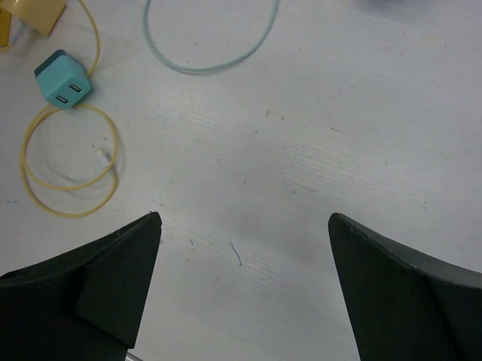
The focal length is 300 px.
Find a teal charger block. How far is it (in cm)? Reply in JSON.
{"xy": [62, 79], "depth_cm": 28.2}
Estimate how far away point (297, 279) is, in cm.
26.2
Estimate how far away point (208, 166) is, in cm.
28.3
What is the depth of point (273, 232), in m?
0.27
